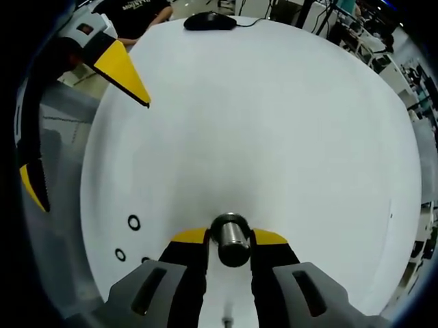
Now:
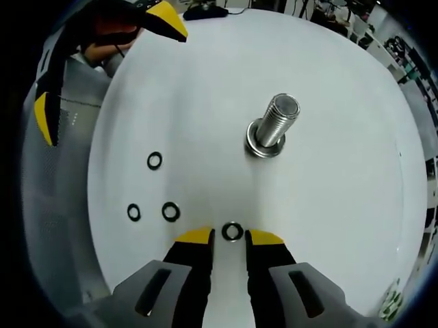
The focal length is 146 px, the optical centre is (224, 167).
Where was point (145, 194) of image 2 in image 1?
[127, 245]
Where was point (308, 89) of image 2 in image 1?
[304, 156]
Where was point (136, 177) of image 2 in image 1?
[119, 229]
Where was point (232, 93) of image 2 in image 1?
[209, 163]
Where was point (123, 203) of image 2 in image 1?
[110, 244]
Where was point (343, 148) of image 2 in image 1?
[320, 229]
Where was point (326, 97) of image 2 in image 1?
[323, 166]
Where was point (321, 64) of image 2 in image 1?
[333, 112]
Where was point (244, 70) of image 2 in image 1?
[231, 126]
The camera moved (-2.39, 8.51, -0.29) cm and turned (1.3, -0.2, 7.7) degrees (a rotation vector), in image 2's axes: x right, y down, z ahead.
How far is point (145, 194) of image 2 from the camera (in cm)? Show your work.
In image 1: (127, 245)
Lens distortion: too large to triangulate
Depth by eye ≈ 13.0 cm
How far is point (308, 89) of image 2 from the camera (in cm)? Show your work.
In image 1: (304, 156)
Lens distortion: too large to triangulate
Depth by eye ≈ 15.2 cm
